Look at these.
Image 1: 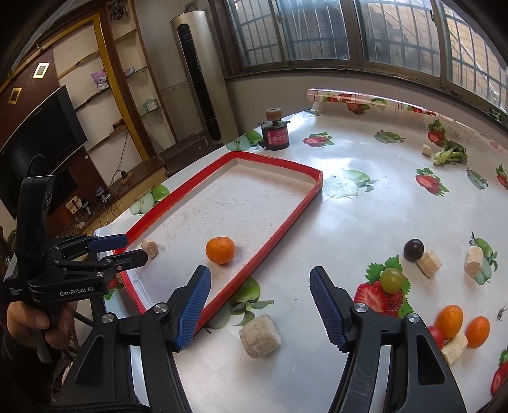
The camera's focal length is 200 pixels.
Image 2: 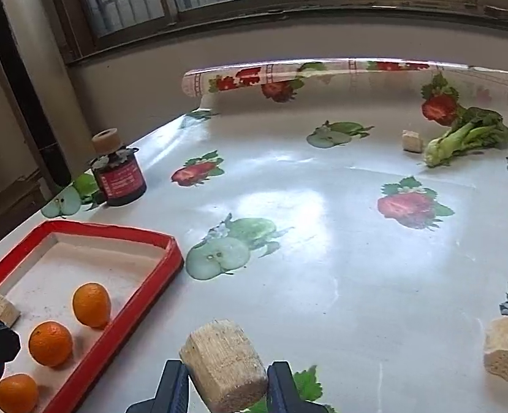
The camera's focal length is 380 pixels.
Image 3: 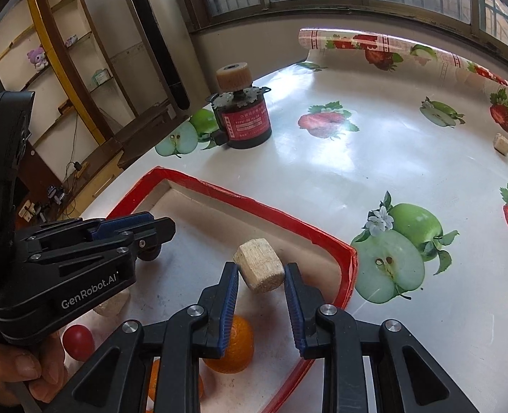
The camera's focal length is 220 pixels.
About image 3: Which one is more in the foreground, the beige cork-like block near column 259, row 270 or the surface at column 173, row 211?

the beige cork-like block near column 259, row 270

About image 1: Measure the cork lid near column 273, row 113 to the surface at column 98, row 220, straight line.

approx. 68.1 inches

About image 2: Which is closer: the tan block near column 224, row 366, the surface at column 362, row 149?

the tan block near column 224, row 366

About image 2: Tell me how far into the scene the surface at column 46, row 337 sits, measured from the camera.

approx. 9.3 inches

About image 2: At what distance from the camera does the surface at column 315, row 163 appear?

approx. 17.5 inches

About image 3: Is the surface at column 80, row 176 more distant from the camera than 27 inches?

yes

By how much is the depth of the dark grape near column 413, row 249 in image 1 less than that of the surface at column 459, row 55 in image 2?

34.3 inches

